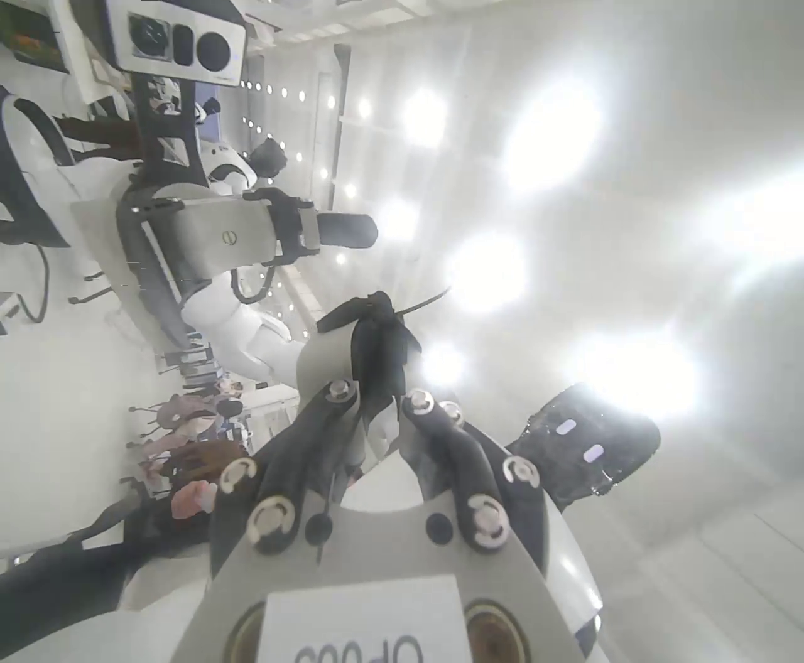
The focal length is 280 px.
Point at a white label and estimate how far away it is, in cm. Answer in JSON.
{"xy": [367, 618], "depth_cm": 4.6}
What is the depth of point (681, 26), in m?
2.23
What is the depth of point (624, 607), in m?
3.33
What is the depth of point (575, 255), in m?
3.14
